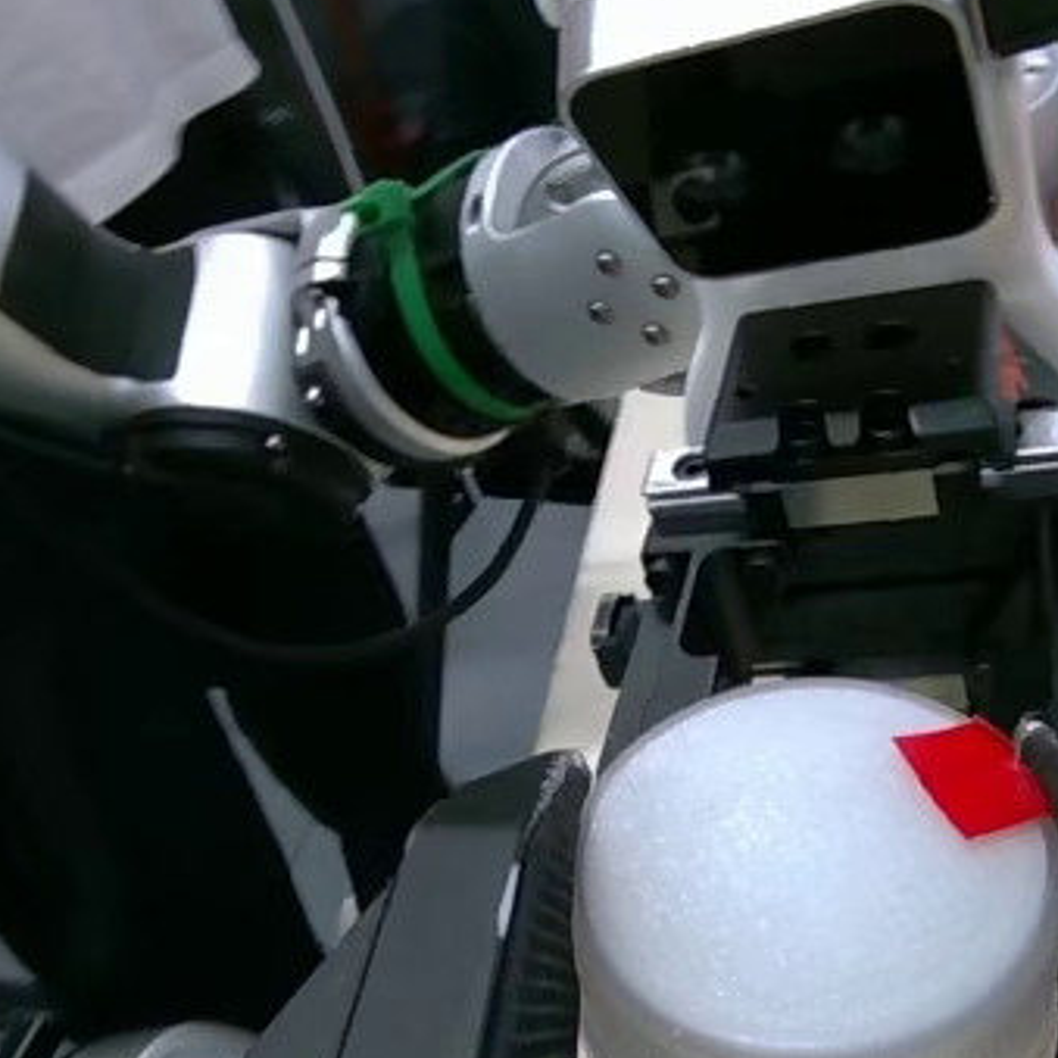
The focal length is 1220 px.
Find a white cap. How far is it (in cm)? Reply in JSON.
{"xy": [819, 972], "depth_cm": 8.1}
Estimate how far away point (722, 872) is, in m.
0.088
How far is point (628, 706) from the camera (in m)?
0.160
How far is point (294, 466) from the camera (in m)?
0.298
